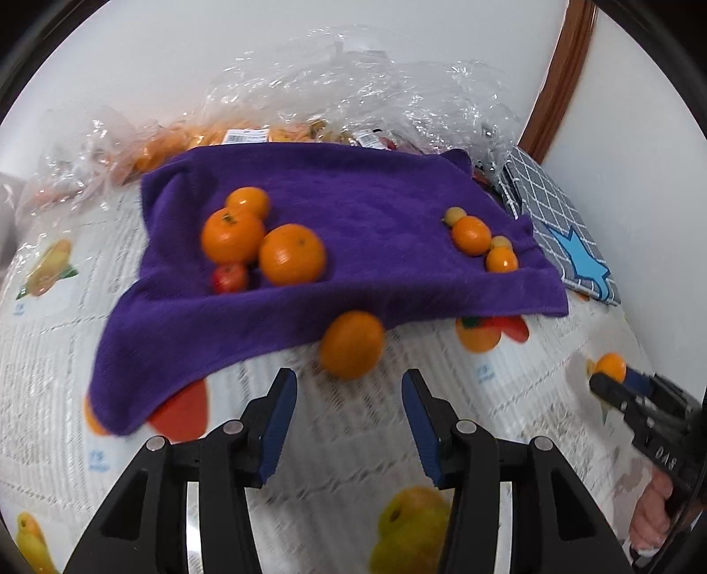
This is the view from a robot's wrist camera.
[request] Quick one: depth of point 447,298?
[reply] Roughly 16.8cm from the viewpoint.
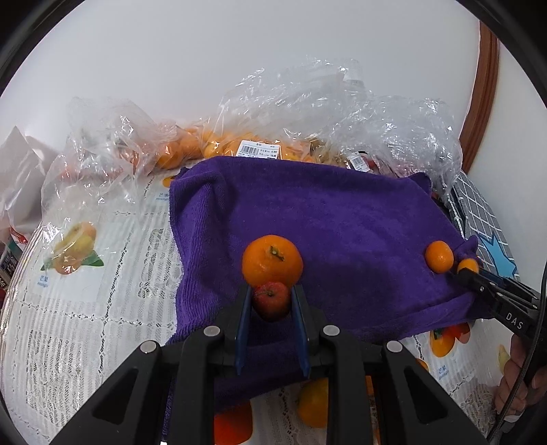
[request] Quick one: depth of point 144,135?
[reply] Roughly 21.3cm from the viewpoint.
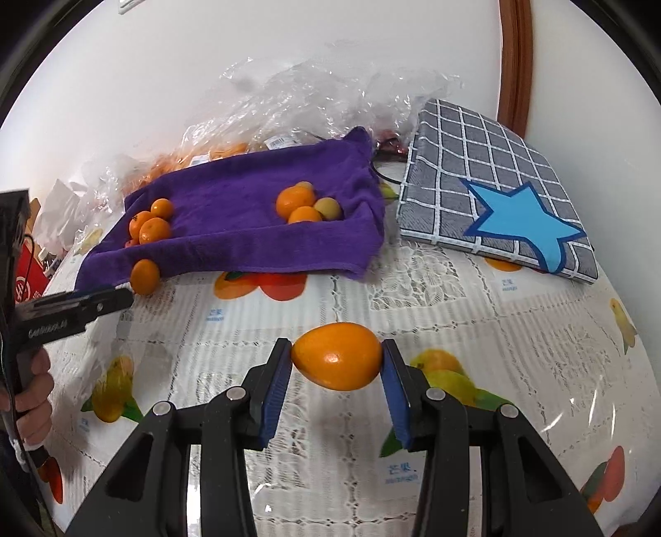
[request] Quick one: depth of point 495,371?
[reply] Roughly 13.8cm from the viewpoint.
